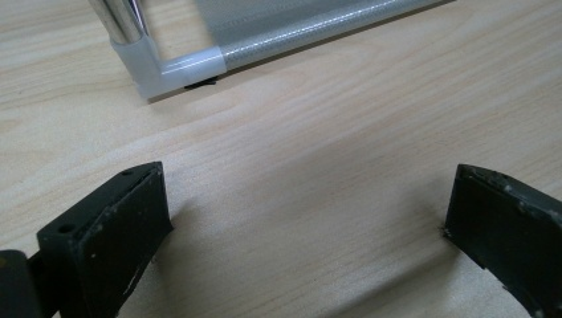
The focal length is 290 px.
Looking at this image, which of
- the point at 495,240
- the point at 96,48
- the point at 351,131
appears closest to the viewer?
the point at 495,240

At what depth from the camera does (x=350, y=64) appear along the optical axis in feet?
0.424

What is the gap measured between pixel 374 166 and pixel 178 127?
78mm

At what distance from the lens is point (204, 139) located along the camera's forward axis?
0.113 meters

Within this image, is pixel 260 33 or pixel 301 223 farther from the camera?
pixel 260 33

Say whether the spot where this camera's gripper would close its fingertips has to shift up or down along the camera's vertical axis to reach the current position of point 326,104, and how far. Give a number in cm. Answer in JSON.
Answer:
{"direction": "up", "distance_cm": 3.0}

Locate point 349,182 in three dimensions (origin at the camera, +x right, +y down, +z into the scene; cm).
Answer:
(2.5, 0.8, 10.5)

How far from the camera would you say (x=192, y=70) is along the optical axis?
115mm

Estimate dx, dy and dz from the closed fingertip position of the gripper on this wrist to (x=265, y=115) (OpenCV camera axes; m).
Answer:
(-0.016, -0.025, 0.004)

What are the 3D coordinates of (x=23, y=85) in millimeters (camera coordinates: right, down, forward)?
(-113, -32, 125)

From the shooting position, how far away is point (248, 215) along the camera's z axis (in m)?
0.099

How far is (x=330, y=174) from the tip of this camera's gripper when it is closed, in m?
0.012

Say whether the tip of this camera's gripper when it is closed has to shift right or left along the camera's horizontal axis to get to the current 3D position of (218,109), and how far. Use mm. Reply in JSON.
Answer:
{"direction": "left", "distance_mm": 36}

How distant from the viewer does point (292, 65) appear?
129 mm

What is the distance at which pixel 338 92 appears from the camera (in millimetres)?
122

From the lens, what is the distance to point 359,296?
0.088 m

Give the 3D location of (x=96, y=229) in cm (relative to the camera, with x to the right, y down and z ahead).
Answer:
(-3.8, 1.5, 5.9)

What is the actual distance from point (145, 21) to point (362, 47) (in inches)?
4.19

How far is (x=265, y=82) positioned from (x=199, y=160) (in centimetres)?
4.5

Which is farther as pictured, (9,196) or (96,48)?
(96,48)

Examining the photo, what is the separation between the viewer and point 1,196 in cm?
10.3

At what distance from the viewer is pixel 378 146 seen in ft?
0.364

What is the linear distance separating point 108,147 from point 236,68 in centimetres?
6.2

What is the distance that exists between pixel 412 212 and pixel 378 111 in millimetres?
43

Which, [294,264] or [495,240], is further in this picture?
[294,264]

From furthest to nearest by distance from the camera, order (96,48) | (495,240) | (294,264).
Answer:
1. (96,48)
2. (294,264)
3. (495,240)

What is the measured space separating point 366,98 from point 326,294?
78 millimetres
